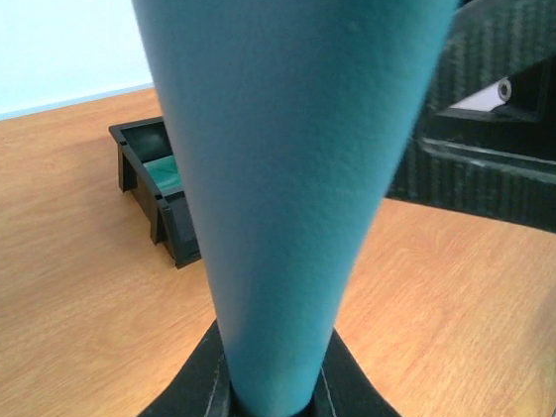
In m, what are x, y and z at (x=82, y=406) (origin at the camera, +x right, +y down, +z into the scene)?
(-0.164, 0.166, 0.324)

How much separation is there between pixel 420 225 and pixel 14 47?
24.14 inches

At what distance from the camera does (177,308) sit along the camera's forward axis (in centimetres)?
40.3

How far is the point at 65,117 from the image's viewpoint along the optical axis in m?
0.549

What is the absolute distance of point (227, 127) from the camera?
0.042 metres

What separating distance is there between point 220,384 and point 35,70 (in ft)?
2.014

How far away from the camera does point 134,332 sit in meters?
0.375

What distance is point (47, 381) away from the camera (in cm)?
32.9

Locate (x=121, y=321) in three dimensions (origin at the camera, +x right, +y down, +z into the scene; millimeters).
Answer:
(-154, 111, 379)

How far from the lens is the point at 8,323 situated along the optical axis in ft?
1.153

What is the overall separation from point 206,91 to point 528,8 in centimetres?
4.3

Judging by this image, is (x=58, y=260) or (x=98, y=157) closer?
(x=58, y=260)

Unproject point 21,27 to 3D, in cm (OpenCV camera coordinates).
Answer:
(-32.9, -23.3, 47.9)

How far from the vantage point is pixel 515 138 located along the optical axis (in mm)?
106

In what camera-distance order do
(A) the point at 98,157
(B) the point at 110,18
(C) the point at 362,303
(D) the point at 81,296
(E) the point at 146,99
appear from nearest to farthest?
(D) the point at 81,296, (C) the point at 362,303, (A) the point at 98,157, (B) the point at 110,18, (E) the point at 146,99

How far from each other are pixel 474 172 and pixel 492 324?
515 millimetres

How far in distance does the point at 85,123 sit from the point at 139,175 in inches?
8.26

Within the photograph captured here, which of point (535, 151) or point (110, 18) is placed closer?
point (535, 151)

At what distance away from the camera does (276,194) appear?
44mm

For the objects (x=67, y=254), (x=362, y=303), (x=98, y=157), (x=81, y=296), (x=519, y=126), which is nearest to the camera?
(x=519, y=126)

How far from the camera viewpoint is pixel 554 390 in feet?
1.480

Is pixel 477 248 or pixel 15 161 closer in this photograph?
pixel 15 161

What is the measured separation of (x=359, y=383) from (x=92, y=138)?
56.0 cm
